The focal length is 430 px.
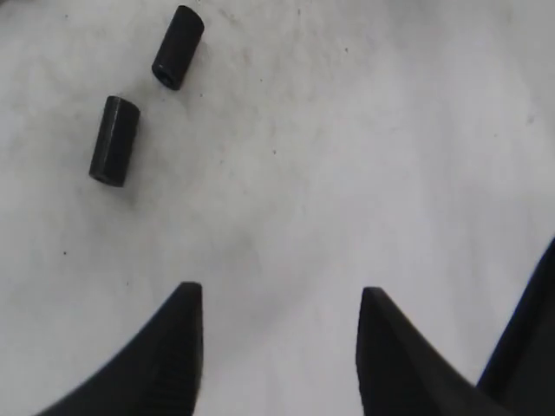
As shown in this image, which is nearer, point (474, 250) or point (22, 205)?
point (22, 205)

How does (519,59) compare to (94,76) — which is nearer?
(94,76)

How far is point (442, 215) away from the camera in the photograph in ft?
0.99

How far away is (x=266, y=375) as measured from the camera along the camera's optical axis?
245mm

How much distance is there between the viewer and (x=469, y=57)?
316mm

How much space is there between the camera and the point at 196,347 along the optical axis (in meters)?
0.11

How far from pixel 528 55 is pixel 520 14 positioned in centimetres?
3.3

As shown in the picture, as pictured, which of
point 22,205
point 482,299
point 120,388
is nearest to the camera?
point 120,388

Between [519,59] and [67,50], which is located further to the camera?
[519,59]

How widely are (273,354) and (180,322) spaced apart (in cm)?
16.6

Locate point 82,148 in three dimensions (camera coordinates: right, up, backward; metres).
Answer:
(-0.094, 0.020, -0.208)

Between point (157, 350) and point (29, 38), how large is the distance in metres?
0.18

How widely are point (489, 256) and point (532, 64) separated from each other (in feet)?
0.50

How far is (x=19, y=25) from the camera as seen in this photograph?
20.2 cm

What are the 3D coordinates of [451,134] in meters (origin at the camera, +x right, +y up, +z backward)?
(0.124, 0.039, -0.308)

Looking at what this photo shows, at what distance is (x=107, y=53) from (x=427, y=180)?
216 millimetres

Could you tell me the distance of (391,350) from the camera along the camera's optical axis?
0.299 ft

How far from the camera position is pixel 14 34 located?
201mm

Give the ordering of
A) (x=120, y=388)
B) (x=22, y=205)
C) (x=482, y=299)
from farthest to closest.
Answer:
1. (x=482, y=299)
2. (x=22, y=205)
3. (x=120, y=388)

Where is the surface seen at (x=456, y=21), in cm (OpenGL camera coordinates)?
(13.1, 12.4, -31.7)

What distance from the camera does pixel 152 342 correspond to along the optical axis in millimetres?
88

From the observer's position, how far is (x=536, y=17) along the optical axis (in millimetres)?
341
